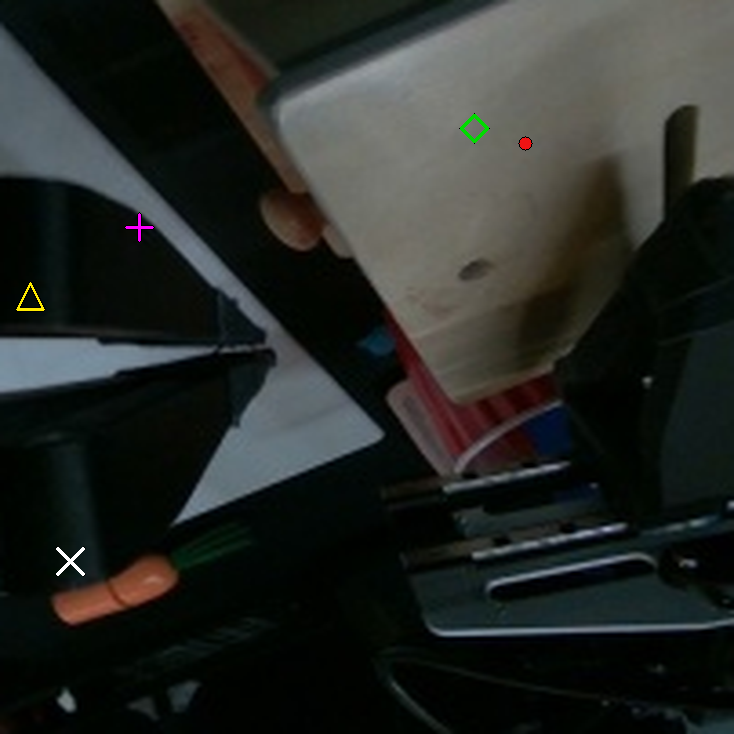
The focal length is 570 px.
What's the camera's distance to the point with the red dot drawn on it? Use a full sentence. The distance between the lens and the point with the red dot drawn on it is 13.1 centimetres.
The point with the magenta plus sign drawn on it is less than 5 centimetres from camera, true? no
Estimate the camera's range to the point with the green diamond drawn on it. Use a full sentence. From the look of it, the point with the green diamond drawn on it is 12.5 centimetres from the camera.
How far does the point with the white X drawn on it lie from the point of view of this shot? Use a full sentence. Along the camera's viewing axis, the point with the white X drawn on it is 7.3 centimetres out.
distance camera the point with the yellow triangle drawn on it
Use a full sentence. The point with the yellow triangle drawn on it is at a depth of 6.9 centimetres.
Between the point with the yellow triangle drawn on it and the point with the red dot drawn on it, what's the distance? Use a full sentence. The distance of the point with the yellow triangle drawn on it from the point with the red dot drawn on it is about 9.6 centimetres.
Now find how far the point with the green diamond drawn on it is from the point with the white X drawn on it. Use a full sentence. The estimated distance from the point with the green diamond drawn on it to the point with the white X drawn on it is 10.5 centimetres.
